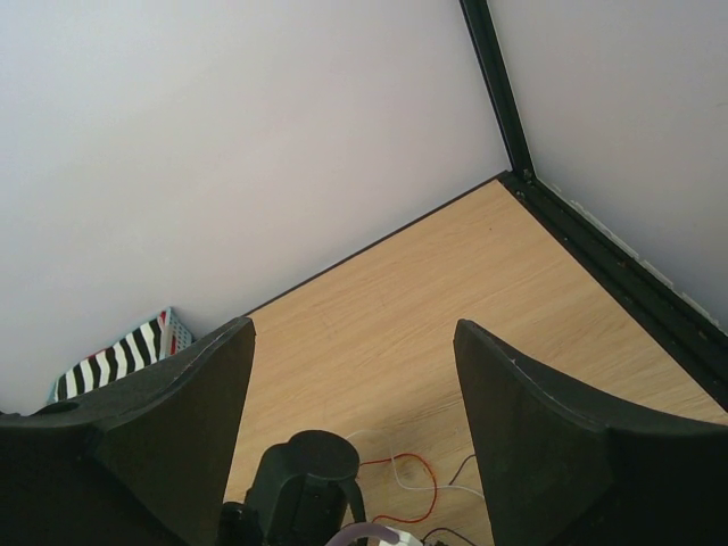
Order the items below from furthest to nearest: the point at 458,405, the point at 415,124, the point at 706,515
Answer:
the point at 415,124
the point at 458,405
the point at 706,515

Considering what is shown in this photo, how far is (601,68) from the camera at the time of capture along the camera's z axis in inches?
17.99

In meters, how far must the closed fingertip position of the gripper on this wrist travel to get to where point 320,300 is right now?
0.65

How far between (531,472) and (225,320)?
0.90 meters

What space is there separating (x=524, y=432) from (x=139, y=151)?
0.75 m

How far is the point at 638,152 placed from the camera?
0.47 meters

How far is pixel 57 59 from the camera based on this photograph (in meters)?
0.61

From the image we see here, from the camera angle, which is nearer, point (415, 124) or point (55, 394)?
point (415, 124)

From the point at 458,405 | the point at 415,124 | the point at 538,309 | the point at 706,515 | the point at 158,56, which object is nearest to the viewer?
the point at 706,515

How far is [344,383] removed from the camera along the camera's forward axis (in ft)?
2.09

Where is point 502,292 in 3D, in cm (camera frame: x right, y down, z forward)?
(18.5, 2.3, 60.9)

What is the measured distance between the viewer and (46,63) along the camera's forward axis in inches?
23.90

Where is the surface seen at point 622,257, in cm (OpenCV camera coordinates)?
(34.4, -2.5, 59.6)

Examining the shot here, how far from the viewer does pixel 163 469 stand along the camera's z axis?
8.2 cm

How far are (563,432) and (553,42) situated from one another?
571 mm

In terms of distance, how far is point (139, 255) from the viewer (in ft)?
2.63

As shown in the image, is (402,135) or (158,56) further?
(402,135)

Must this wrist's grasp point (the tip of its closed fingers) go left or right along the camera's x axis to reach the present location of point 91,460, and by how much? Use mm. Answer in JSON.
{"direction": "left", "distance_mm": 32}

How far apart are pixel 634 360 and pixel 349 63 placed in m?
0.55

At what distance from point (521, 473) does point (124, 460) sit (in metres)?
0.07

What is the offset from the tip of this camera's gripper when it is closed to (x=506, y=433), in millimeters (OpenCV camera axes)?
(37, 17, -49)

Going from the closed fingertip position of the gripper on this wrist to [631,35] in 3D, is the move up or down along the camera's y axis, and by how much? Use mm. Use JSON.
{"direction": "up", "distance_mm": 227}

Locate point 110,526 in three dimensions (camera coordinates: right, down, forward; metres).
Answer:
(-0.040, 0.039, 0.069)

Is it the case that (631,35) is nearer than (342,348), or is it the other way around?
(631,35)

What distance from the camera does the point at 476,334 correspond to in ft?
0.42

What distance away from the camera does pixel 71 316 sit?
0.85m
